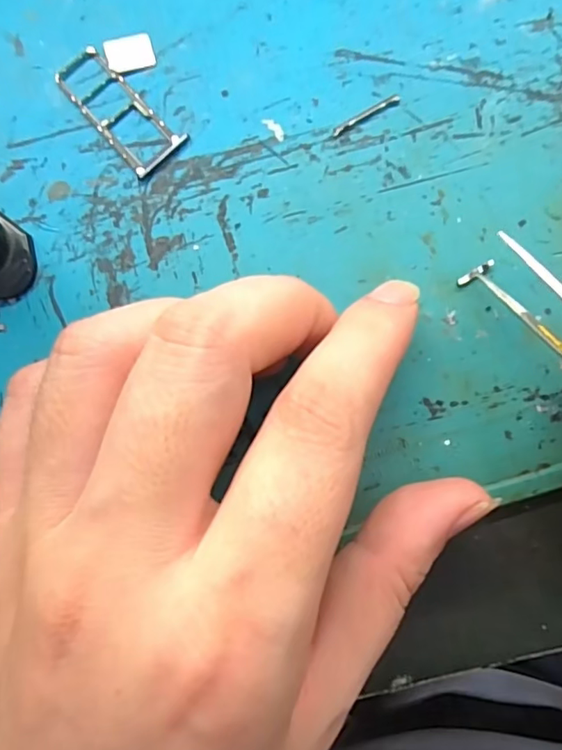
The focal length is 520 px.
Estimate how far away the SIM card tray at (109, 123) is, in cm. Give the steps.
Edges: (75, 57), (166, 160)
Actual size ≈ 3.8 cm
Size in pixels = sqrt((166 - 75)^2 + (160 - 57)^2) = 137 px
Depth = focal length * actual size / size in pixels = 520 * 3.8 / 137 = 14.4 cm
